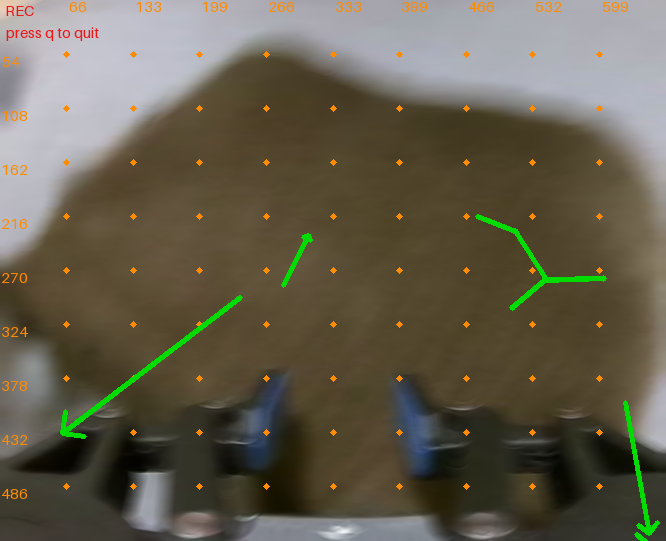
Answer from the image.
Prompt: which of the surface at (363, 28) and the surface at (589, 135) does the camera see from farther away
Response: the surface at (363, 28)

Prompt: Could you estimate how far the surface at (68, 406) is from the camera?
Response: 22.8 centimeters

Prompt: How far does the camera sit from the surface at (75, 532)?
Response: 5.1 centimeters

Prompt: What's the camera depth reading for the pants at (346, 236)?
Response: 20.7 centimeters

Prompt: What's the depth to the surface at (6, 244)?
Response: 32.7 centimeters

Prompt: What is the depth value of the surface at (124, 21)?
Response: 69.9 centimeters

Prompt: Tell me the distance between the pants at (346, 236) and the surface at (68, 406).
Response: 17.3 centimeters

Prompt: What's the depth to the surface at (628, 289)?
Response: 17.0 centimeters

